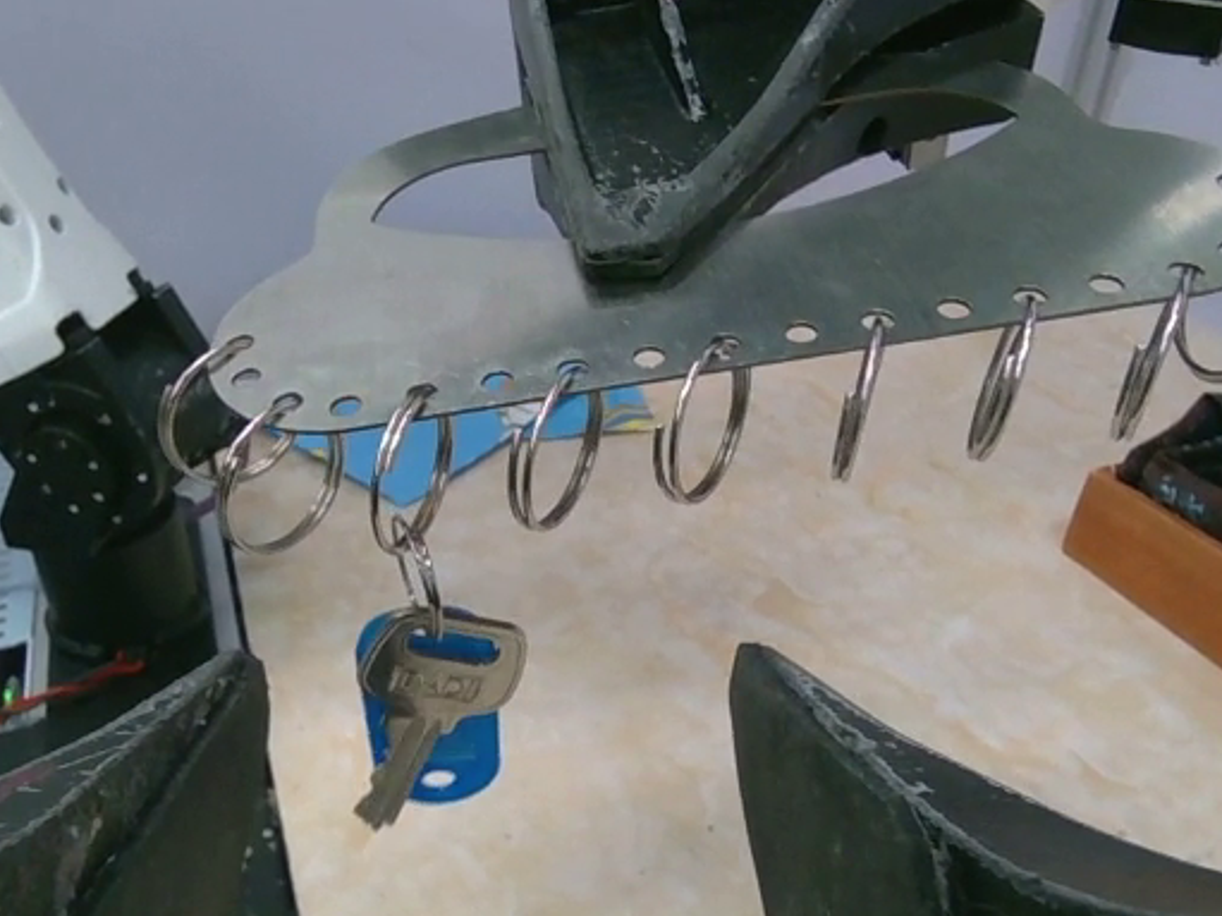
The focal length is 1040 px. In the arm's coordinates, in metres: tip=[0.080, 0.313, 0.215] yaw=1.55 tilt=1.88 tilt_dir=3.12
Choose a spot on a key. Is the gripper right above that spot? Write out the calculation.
Key: at (441, 689)
Spot straight below the gripper: below the image
Error right in the image ≈ -0.010 m
Error up in the image ≈ 0.005 m
Image right, in the arm's axes = (cos(yaw), sin(yaw)) = (cos(1.55), sin(1.55)) = (0.021, 1.000)
Image up, in the arm's axes = (-sin(yaw), cos(yaw)) = (-1.000, 0.021)
Move = error right × image right + error up × image up = -0.010 × (0.021, 1.000) + 0.005 × (-1.000, 0.021) = (-0.005, -0.010) m
New position = tip + move = (0.080, 0.313) + (-0.005, -0.010) = (0.075, 0.303) m
Length of the move = √((-0.005)² + (-0.010)²) = 0.011 m
Lined up (within 0.02 m)? 0.011 < 0.02, so yes
